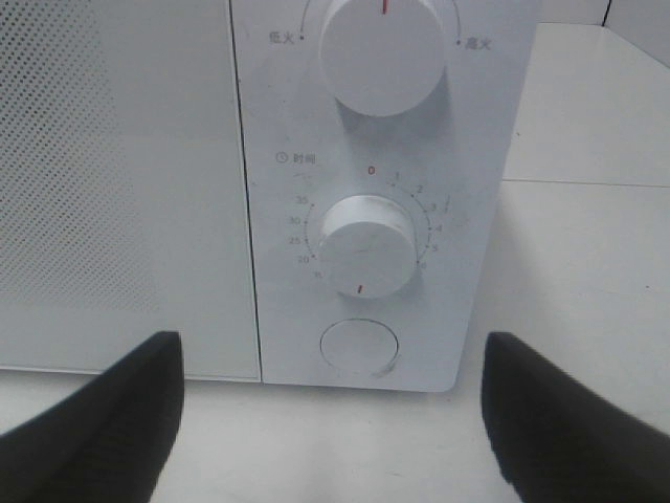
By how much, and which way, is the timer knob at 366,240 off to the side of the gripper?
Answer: Close to 1.2 centimeters right.
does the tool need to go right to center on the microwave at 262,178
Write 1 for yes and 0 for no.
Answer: 0
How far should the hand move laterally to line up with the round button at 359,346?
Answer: That's 1.3 centimeters right.
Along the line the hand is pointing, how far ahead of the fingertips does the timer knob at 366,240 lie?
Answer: Around 7.0 centimeters forward.
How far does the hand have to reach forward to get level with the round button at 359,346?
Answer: 10.3 centimeters forward.
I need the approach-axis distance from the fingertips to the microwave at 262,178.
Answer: Looks like 8.7 centimeters.
